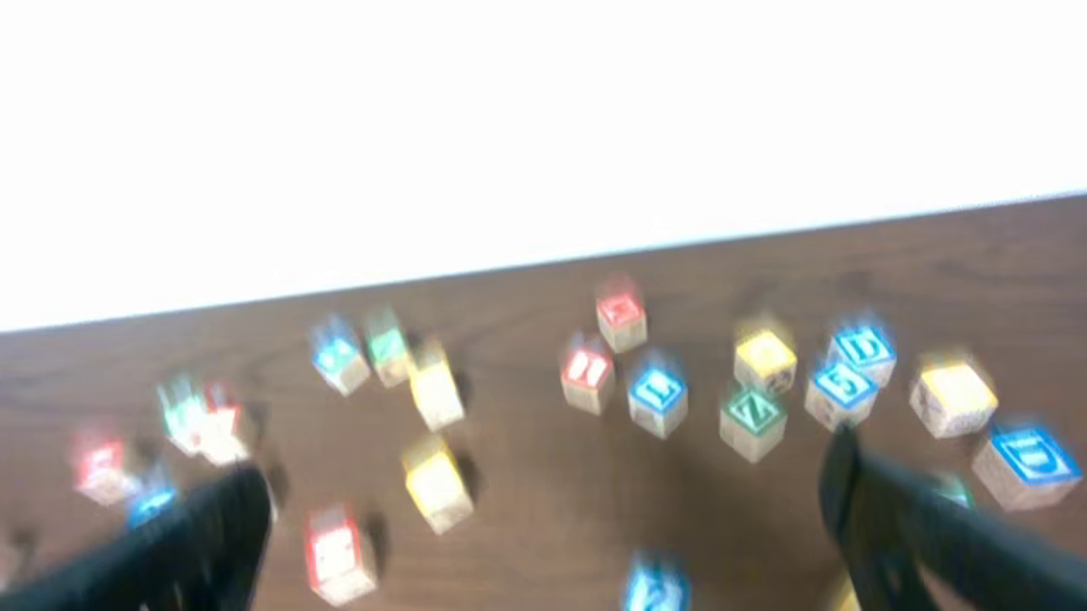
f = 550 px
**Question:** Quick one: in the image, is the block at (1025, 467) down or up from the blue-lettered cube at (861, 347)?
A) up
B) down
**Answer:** B

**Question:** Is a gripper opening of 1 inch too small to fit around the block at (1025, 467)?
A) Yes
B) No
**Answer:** A

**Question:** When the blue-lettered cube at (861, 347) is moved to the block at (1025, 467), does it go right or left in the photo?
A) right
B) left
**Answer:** A

